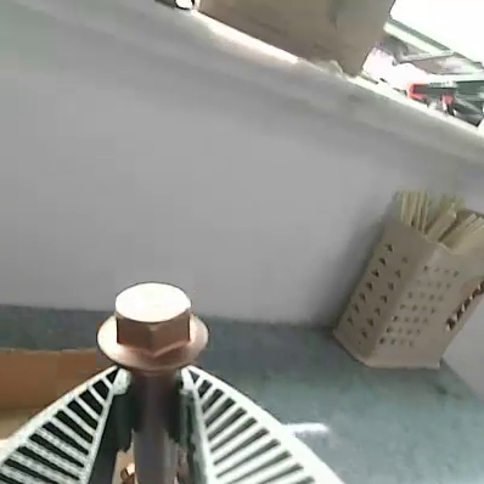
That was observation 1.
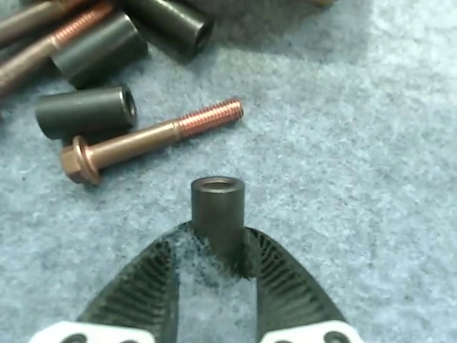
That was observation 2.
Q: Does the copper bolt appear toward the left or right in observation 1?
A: left
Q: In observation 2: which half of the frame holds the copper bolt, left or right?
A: left
